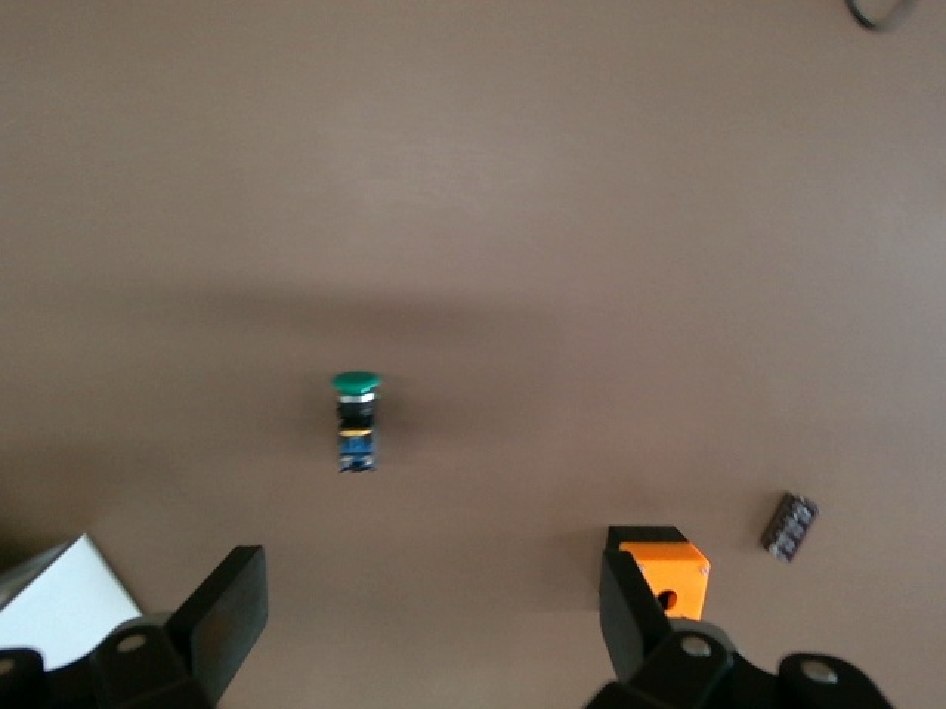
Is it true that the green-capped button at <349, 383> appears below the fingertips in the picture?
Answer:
No
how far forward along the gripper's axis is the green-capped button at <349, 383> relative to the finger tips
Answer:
30.3 cm
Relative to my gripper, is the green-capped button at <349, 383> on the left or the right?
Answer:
Left
